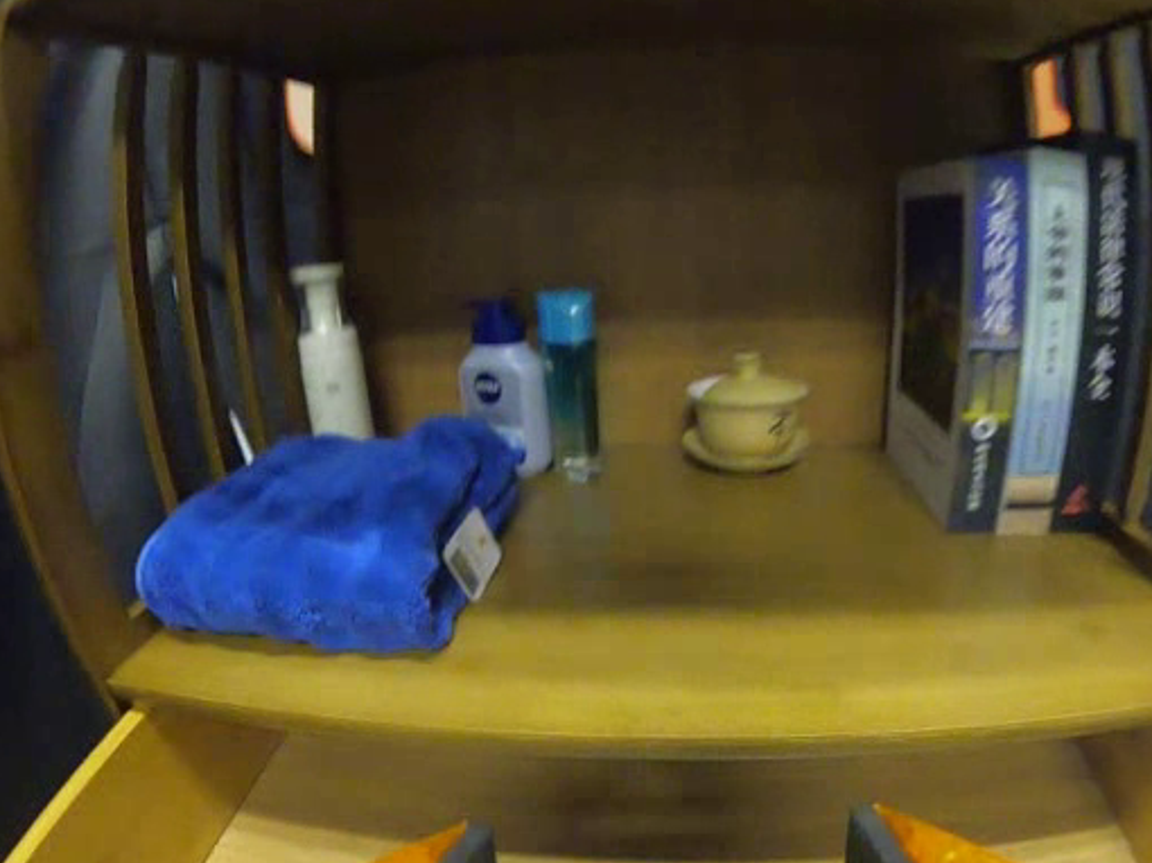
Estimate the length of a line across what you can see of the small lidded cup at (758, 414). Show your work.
Real size ≈ 8.1 cm
Edges: (685, 414), (800, 414)
Size in the image = 800 - 685 = 115 px
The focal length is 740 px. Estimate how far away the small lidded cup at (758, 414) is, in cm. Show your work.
Distance from the camera = focal length · real size / size in the image = 740 · 8.1 / 115 = 52.1 cm
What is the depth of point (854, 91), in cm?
46.2
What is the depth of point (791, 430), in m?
0.512
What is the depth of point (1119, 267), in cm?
33.7
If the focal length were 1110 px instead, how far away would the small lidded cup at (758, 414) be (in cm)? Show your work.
Distance from the camera = focal length · real size / size in the image = 1110 · 8.1 / 115 = 78.2 cm
